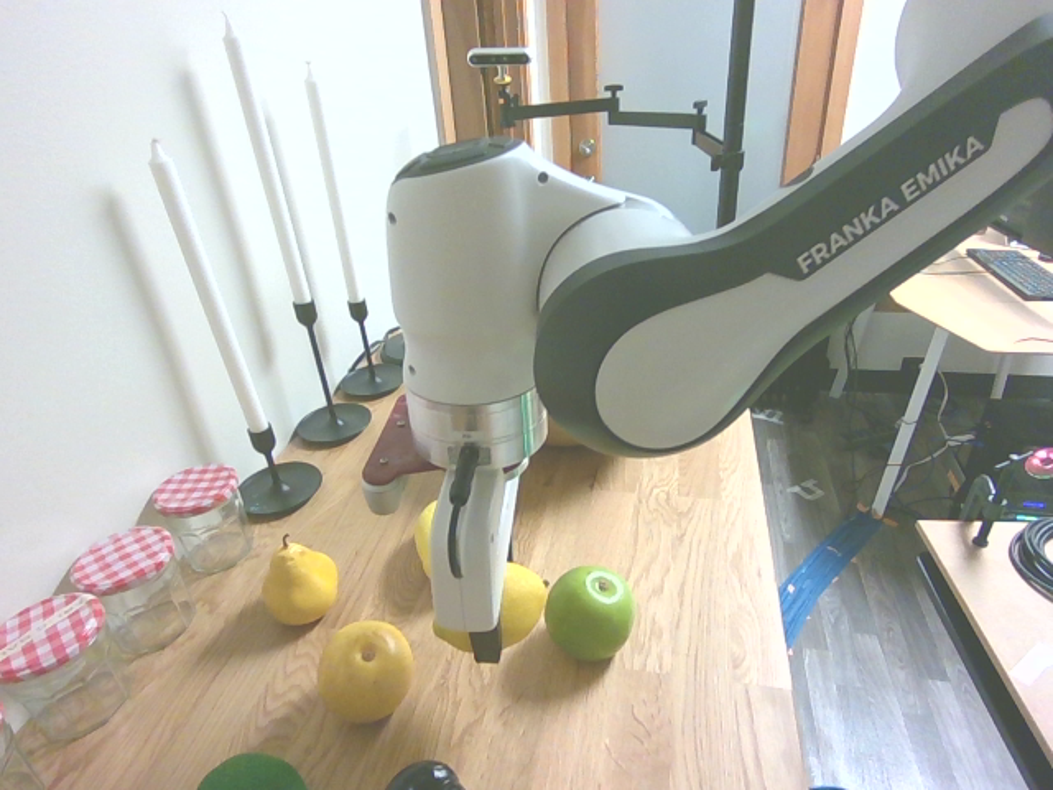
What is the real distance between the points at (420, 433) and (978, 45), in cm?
32.2
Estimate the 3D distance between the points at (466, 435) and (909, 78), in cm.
27.0
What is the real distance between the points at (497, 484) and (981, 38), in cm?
30.4
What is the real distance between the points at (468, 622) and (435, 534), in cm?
6.0
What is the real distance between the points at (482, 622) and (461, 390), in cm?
13.3
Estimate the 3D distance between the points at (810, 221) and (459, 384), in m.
0.194
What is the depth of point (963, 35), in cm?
26.3
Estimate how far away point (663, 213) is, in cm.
35.1
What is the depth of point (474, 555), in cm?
35.5
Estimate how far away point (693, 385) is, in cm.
26.7
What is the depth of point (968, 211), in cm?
26.4
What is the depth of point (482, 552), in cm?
35.5
